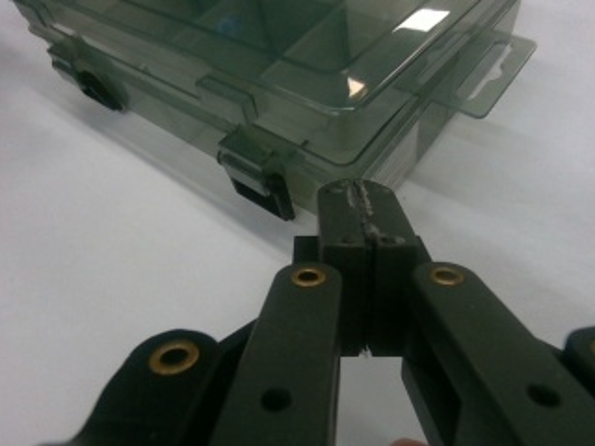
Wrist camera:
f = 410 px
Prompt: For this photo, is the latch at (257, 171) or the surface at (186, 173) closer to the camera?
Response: Closer: the latch at (257, 171)

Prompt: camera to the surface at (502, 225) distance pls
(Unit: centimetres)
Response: It's 13.9 cm away.

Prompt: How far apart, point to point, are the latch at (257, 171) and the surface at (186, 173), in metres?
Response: Around 0.061 m, point to point.

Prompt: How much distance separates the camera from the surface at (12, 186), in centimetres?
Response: Approximately 19.9 cm.

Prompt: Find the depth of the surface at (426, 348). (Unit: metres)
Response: Approximately 0.072 m.

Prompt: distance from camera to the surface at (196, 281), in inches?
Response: The camera is 5.9 in from the surface at (196, 281).

